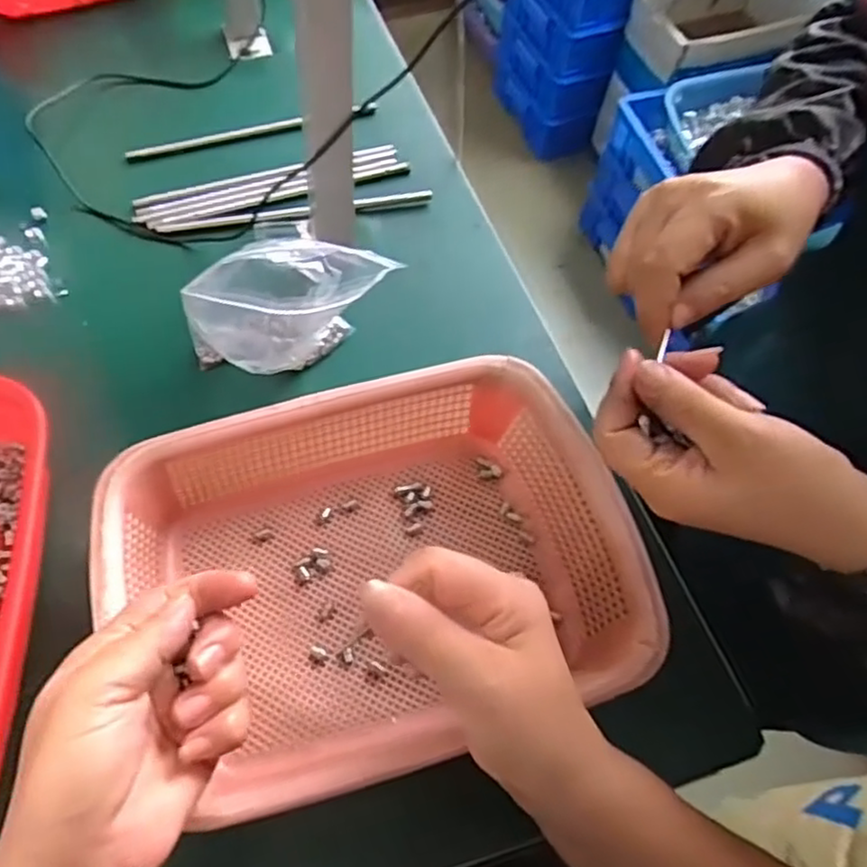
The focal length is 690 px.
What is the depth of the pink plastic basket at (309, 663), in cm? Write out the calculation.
Edge pixels: (98, 626), (602, 461)
Physical span ≈ 32.5 cm
Span in pixels = sqrt((602 - 98)^2 + (626 - 461)^2) = 530 px
Depth = focal length * physical span / span in pixels = 690 * 32.5 / 530 = 42.3 cm
